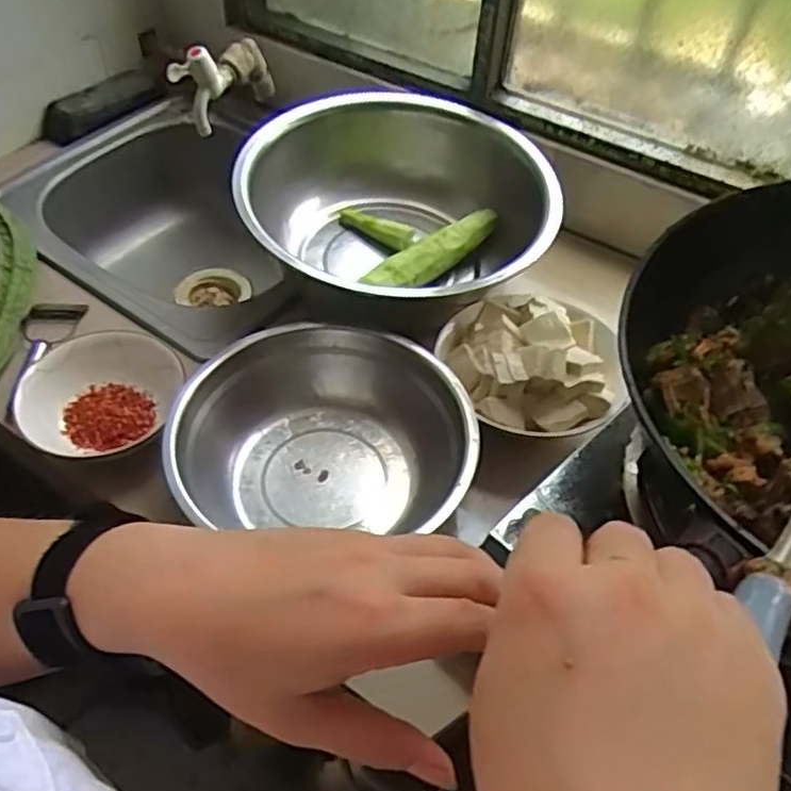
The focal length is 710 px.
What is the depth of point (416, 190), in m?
0.713
